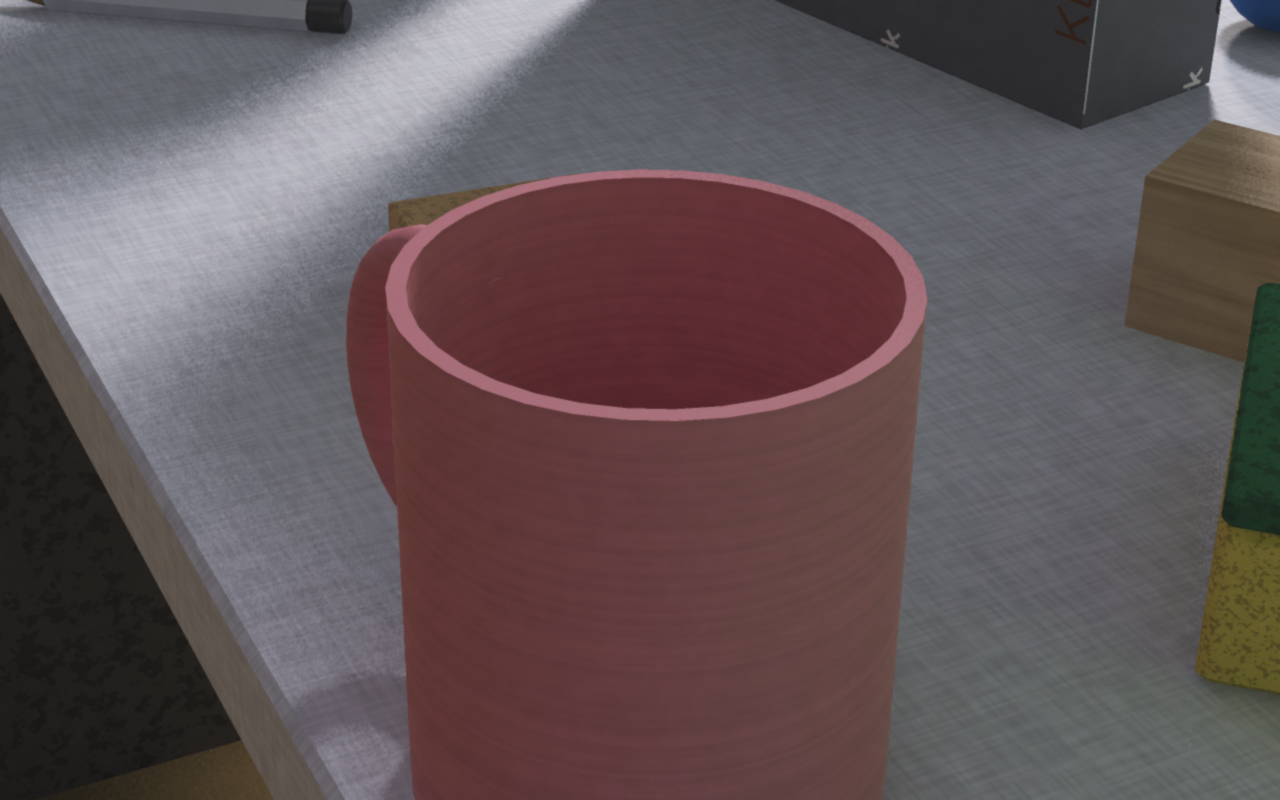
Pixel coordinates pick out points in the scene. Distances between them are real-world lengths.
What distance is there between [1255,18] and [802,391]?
0.414m

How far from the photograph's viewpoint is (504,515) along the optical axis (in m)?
0.311

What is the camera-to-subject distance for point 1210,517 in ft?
1.455

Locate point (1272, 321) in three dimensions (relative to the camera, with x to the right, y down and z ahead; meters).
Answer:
(0.123, -0.015, 0.431)

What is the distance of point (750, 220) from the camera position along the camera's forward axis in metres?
0.363

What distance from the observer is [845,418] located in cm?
30.7

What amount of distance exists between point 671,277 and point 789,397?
0.074 meters

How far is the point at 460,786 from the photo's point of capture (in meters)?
0.345

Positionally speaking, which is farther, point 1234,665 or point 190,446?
point 190,446

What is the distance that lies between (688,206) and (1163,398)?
0.535 feet

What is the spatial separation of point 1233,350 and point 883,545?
19.8cm

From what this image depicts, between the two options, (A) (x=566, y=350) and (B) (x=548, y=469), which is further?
(A) (x=566, y=350)

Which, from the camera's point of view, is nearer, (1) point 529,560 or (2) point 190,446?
(1) point 529,560

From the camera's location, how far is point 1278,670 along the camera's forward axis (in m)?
0.389

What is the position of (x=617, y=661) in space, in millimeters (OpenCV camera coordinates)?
(-3, 37, 317)

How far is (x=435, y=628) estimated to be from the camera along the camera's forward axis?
1.096ft

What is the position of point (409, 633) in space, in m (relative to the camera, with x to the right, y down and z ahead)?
(-0.036, 0.037, 0.347)

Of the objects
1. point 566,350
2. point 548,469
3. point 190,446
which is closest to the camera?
point 548,469

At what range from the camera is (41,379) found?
1.217 metres

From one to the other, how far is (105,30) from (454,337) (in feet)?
1.151

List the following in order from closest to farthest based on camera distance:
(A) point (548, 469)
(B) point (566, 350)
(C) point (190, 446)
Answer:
(A) point (548, 469) → (B) point (566, 350) → (C) point (190, 446)

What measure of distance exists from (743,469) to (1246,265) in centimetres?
22.4

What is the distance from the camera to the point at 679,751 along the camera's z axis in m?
0.325
